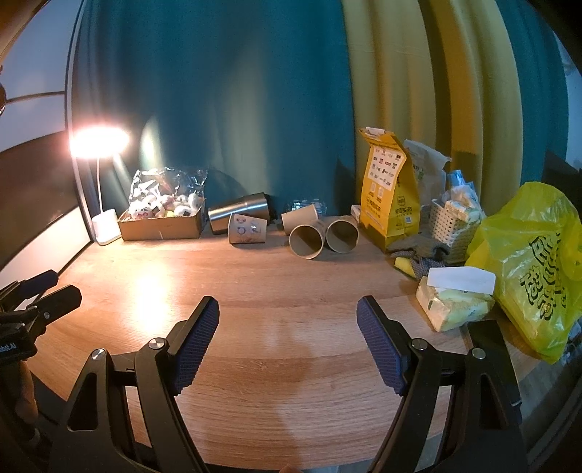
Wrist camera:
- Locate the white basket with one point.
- (x=453, y=226)
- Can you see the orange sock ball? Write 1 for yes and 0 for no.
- 0
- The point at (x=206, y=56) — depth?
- Depth: 41.6cm.
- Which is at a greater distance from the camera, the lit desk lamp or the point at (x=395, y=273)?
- The lit desk lamp, it's more distant.
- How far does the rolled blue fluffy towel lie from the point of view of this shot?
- I don't see the rolled blue fluffy towel anywhere in the frame.
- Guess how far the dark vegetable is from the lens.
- I can't see the dark vegetable here.
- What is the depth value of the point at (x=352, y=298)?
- I'd say 35.3cm.
